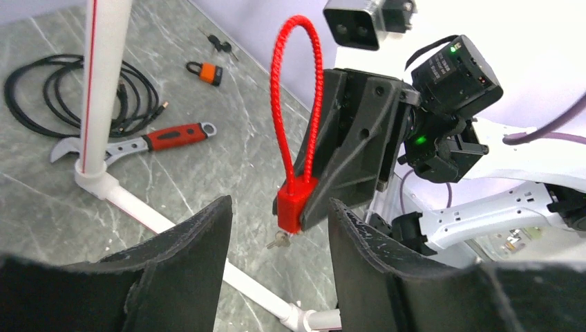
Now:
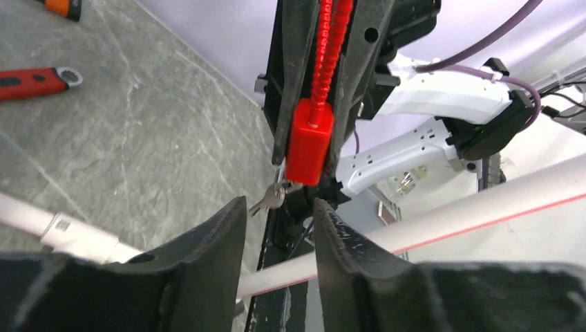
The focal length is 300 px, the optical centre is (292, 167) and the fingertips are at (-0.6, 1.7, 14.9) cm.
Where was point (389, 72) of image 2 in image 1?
[477, 141]
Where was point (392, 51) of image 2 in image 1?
[459, 124]
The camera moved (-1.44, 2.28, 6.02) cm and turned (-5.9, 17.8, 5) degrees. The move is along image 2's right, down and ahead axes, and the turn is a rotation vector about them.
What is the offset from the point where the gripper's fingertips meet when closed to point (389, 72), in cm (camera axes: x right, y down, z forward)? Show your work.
In image 1: (477, 141)
Lens distortion: small
With the camera's turn undone = (477, 141) rotated by (5.9, -17.8, -5) degrees = (364, 104)
Parallax in y = 104 - 72 = 32 px
Pixels from centre = 104 - 167 = -63 px
Depth = (focal length · move down - pixels from centre · move ahead) / parallax = (300 · 2.28 - (-63) · 6.02) / 32 = (684 - (-379.26)) / 32 = 1063.26 / 32 = 33.2 cm
Right of the camera ≈ 10.8 cm
Down from the camera ≈ -10.6 cm
From the fingertips = (right, down, depth) - fingertips = (10.8, -10.6, 33.2) - (-0.6, 1.7, 14.9) = (11.4, -12.3, 18.3) cm
Would closing now pinch that exact spot? no
